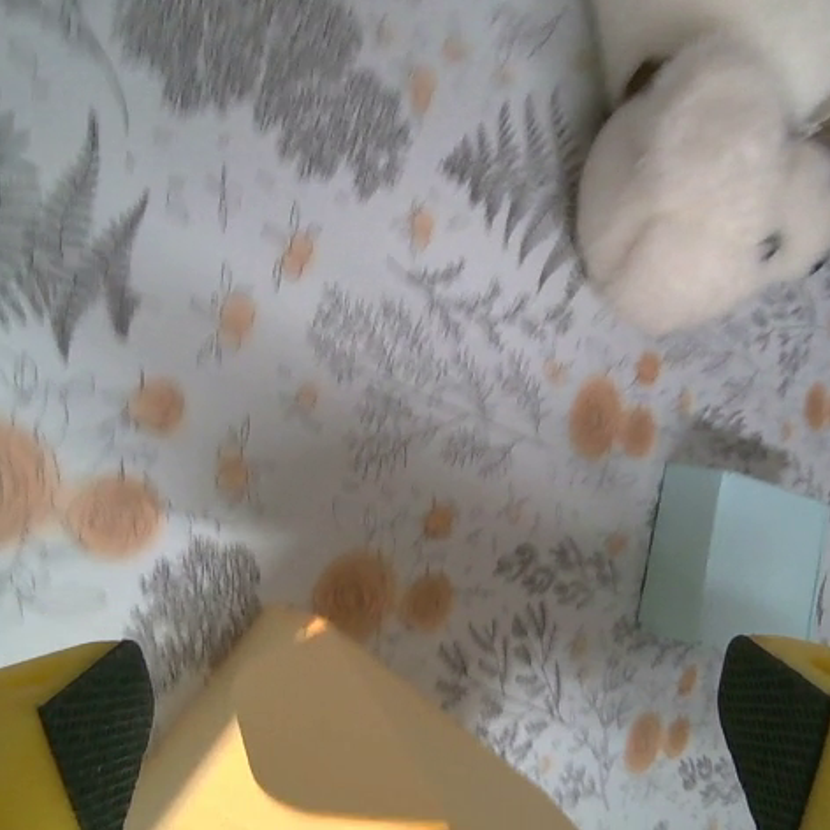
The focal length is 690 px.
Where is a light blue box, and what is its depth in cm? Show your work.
Location: (734, 568)
Edge pixels: (723, 646), (750, 479)
Apparent size = sqrt((750 - 723)**2 + (646 - 479)**2) = 169 px
Real size ~ 10.1 cm
Depth = focal length * real size / apparent size = 690 * 10.1 / 169 = 41.2 cm
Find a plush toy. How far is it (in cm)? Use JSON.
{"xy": [709, 194], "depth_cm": 28.4}
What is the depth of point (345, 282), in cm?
27.9
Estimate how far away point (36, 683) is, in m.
0.078
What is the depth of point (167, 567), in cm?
24.4
